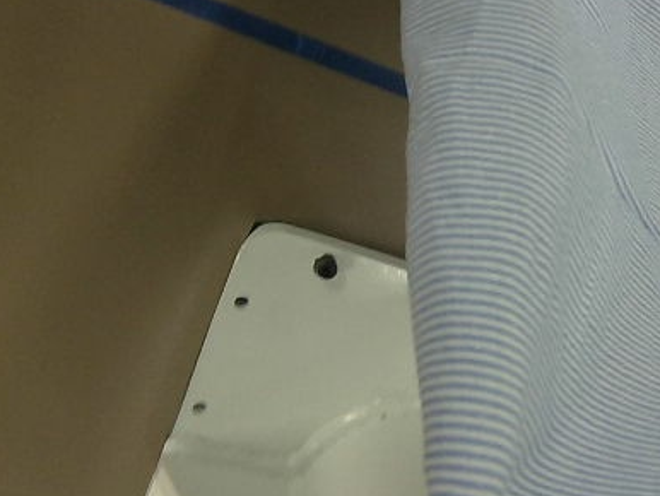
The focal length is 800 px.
**Question:** Range to the spot at pixel x=16, y=474? Answer in a sentence.
**Answer:** The distance from the camera to the spot at pixel x=16, y=474 comes out to 0.40 metres.

**Question:** Range to the spot at pixel x=491, y=310? Answer in a sentence.
**Answer:** The distance from the camera to the spot at pixel x=491, y=310 comes out to 0.16 metres.

**Question:** Range to the spot at pixel x=282, y=351? Answer in a sentence.
**Answer:** The distance from the camera to the spot at pixel x=282, y=351 comes out to 0.39 metres.

**Question:** Range to the spot at pixel x=166, y=175? Answer in a sentence.
**Answer:** The distance from the camera to the spot at pixel x=166, y=175 comes out to 0.35 metres.

